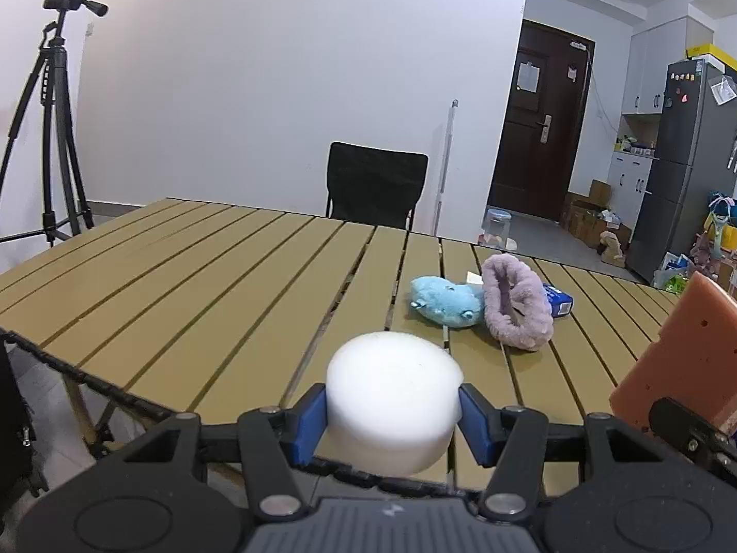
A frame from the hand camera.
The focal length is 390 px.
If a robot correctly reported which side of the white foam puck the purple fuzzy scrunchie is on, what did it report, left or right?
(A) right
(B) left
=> A
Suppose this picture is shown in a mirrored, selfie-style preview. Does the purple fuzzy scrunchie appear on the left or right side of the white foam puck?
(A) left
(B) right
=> A
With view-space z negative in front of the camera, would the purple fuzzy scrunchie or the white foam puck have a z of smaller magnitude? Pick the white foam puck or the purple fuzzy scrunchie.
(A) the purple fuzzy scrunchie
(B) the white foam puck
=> B
